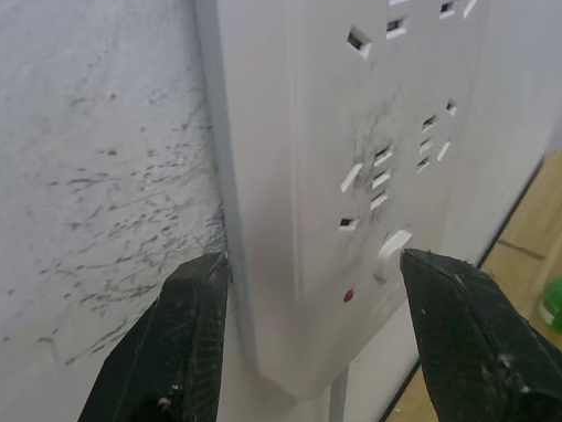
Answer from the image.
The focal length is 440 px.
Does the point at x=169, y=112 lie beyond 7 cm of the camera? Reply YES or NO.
YES
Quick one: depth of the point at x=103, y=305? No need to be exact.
10 cm
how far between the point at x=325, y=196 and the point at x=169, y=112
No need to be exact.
4 cm
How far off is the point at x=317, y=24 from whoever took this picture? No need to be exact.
9 cm
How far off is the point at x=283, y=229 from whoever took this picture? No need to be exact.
10 cm
